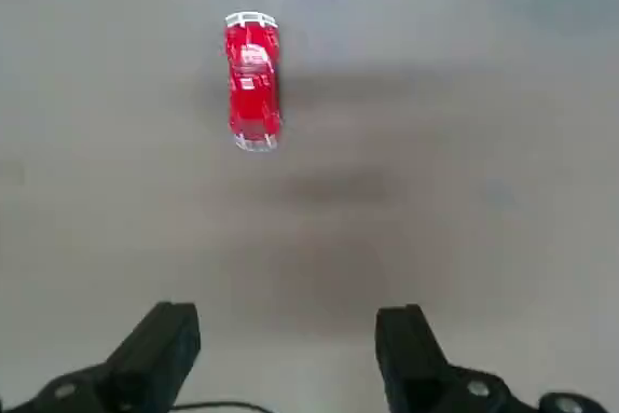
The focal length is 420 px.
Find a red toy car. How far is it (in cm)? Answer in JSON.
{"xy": [252, 46], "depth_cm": 35.3}
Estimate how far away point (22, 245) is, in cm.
44.7
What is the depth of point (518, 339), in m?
0.482
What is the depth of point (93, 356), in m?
0.500
